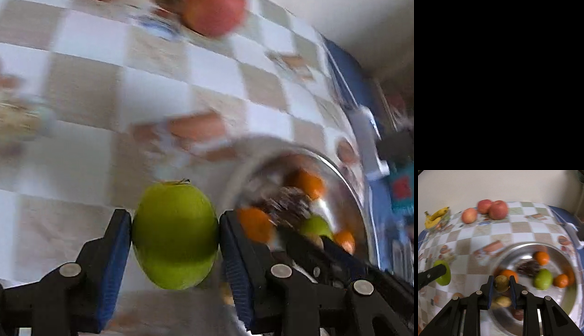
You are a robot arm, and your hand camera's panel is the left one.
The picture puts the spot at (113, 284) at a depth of 83 millimeters.
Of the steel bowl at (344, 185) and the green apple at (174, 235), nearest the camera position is the green apple.
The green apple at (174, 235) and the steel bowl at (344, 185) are 268 millimeters apart.
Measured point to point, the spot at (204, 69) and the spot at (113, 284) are 243 millimeters apart.
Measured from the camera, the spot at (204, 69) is 280 millimeters away.
